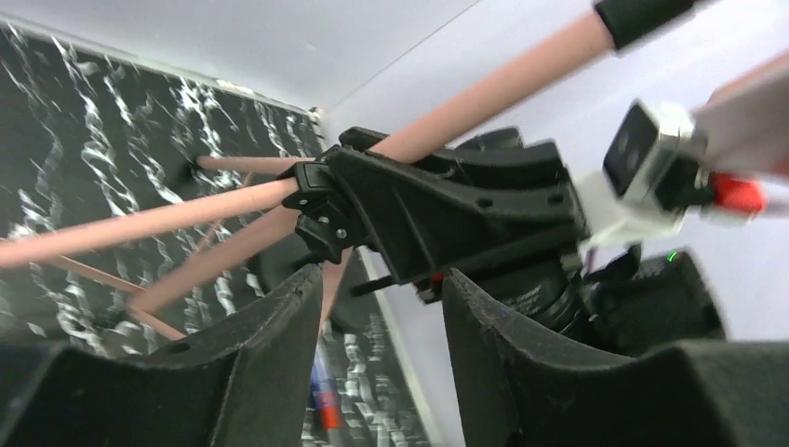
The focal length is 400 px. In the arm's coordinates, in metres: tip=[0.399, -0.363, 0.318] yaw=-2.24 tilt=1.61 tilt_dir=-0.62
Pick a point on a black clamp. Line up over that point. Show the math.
Black clamp: at (329, 228)
Going straight down, the gripper lands at: (38, 428)
Gap right in the image ≈ 0.013 m
Gap up in the image ≈ 0.059 m
Image right, in the arm's axes = (cos(yaw), sin(yaw)) = (cos(-2.24), sin(-2.24)) = (-0.620, -0.784)
Image up, in the arm's axes = (-sin(yaw), cos(yaw)) = (0.784, -0.620)
Move = gap right × image right + gap up × image up = 0.013 × (-0.620, -0.784) + 0.059 × (0.784, -0.620) = (0.038, -0.047) m
Goal = tip + move = (0.399, -0.363) + (0.038, -0.047) = (0.437, -0.410) m
Distance to move = √(0.038² + (-0.047)²) = 0.060 m
Lined up before the move (within 0.02 m)? 0.060 ≥ 0.02, so no
